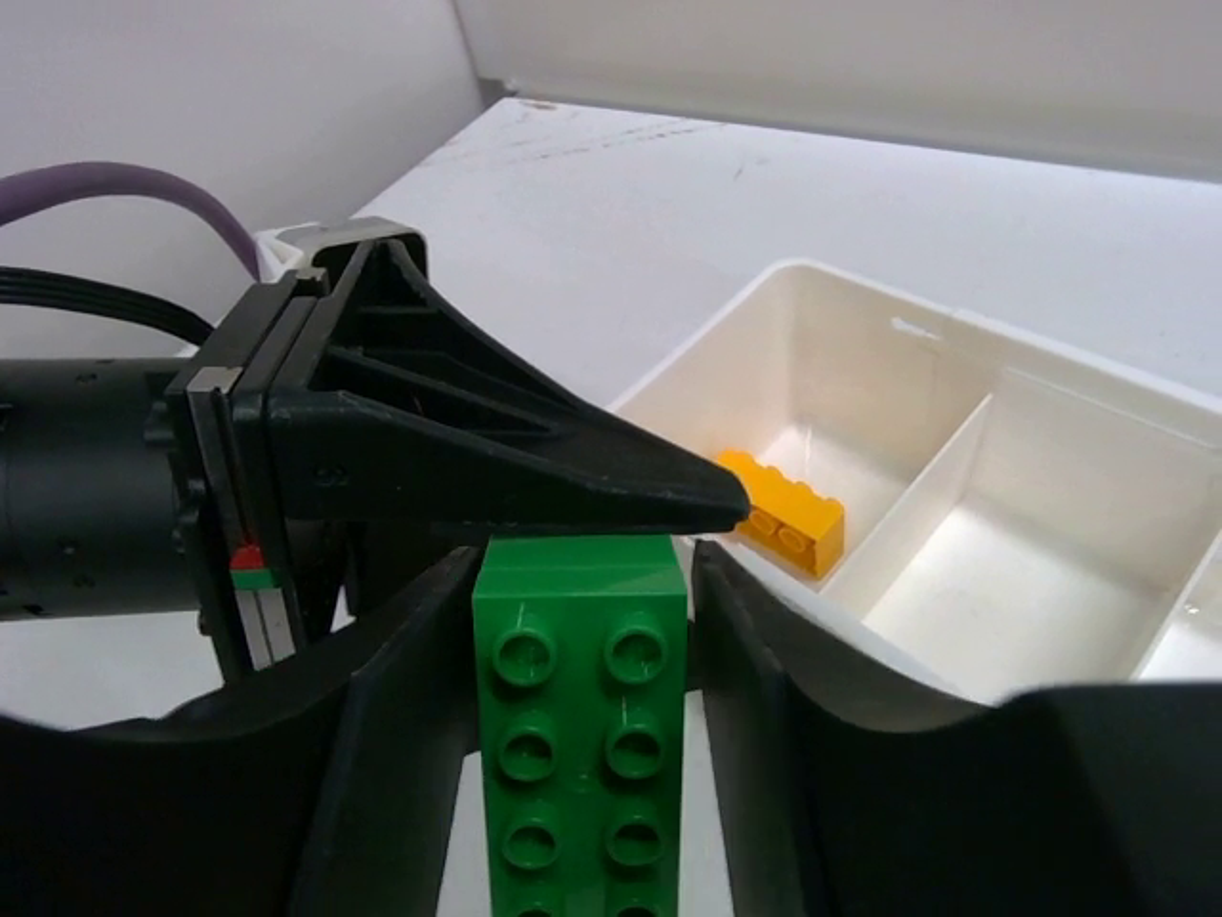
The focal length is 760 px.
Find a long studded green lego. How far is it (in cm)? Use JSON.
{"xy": [579, 616], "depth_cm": 10.9}
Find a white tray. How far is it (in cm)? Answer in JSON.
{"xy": [1024, 482], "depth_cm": 31.2}
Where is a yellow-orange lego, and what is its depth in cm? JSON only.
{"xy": [795, 524], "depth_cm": 31.3}
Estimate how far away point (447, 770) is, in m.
0.12
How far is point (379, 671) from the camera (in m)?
0.09
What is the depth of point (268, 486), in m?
0.12
